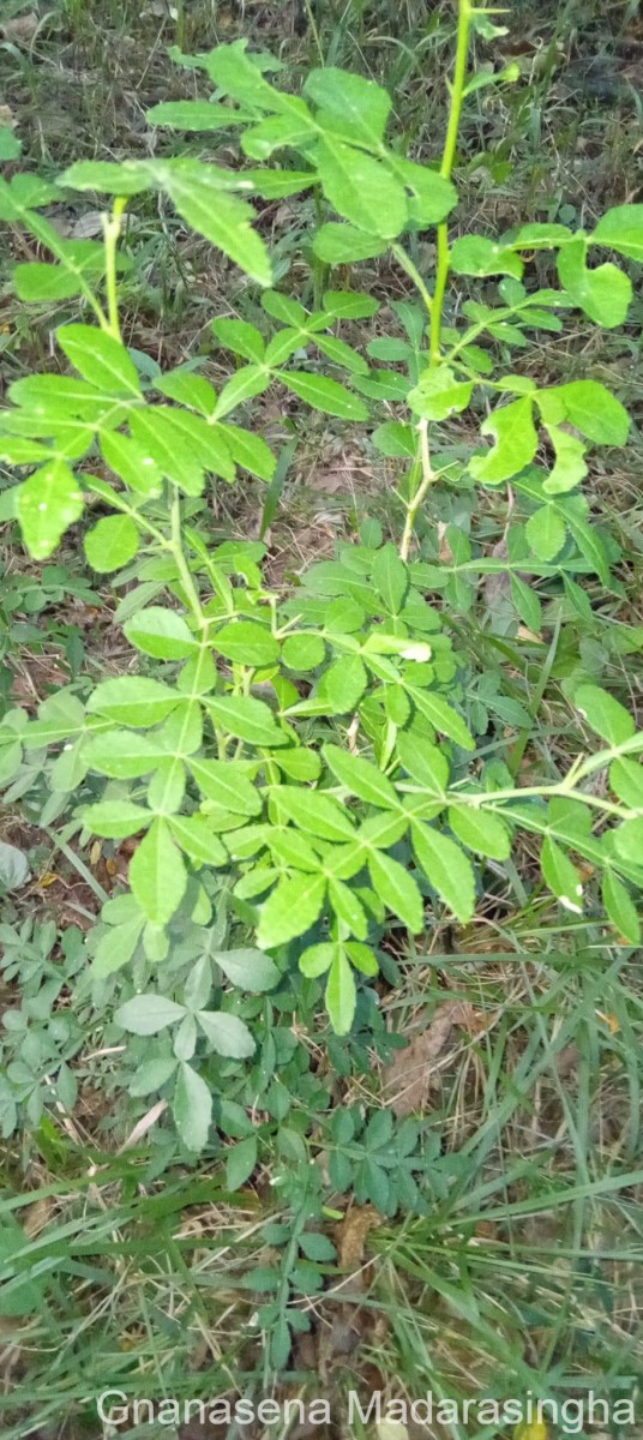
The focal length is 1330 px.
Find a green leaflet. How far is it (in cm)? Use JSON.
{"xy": [217, 216], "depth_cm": 29.2}
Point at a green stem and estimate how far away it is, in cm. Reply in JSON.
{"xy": [110, 262], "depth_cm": 34.4}
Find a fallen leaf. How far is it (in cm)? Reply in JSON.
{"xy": [421, 1059], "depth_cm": 63.7}
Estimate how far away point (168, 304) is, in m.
0.888
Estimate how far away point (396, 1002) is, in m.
0.621
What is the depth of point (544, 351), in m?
0.900
